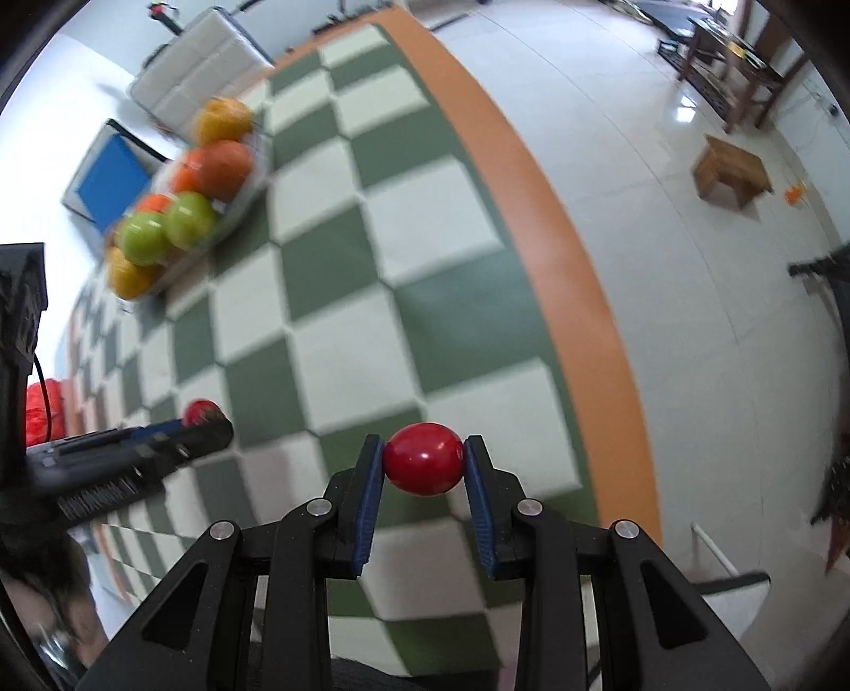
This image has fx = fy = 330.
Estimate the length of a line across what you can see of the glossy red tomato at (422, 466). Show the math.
Real size ≈ 2.7 cm
Opposite edges: (420, 423), (425, 496)
Size in pixels = √((425 − 420)² + (496 − 423)²) = 73 px
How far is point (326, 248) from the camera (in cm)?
22.4
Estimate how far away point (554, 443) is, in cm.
17.5
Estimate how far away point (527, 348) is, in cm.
18.3
